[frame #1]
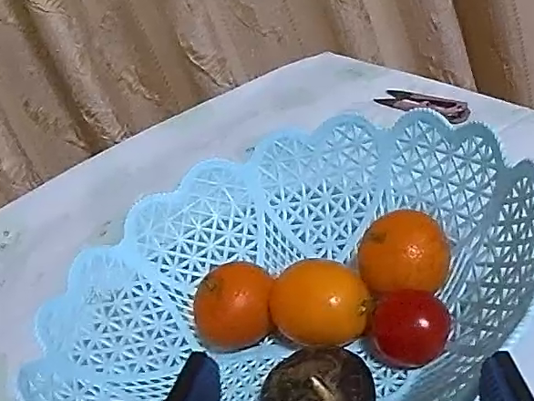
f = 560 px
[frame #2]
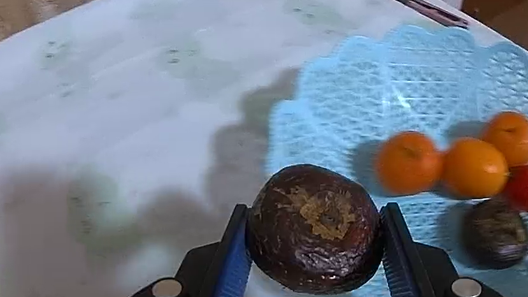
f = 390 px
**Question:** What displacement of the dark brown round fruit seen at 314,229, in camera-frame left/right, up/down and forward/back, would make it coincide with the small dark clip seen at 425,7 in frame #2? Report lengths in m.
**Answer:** 0.117 m right, 0.145 m up and 0.296 m forward

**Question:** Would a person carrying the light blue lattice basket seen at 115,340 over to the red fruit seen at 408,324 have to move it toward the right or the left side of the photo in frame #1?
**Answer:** right

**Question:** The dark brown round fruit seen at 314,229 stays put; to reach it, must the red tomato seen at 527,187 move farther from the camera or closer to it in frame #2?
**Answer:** closer

